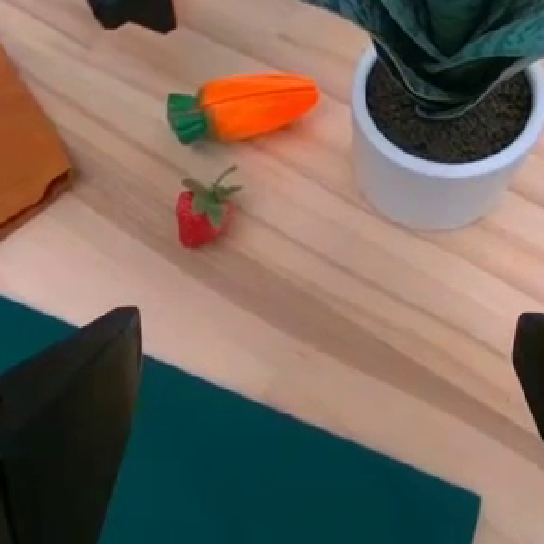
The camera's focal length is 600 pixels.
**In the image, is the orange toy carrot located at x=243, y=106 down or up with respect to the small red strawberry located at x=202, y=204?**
Up.

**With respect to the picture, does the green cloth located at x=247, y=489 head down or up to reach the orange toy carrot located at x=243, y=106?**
Up.

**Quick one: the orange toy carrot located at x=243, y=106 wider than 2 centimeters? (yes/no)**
Yes.

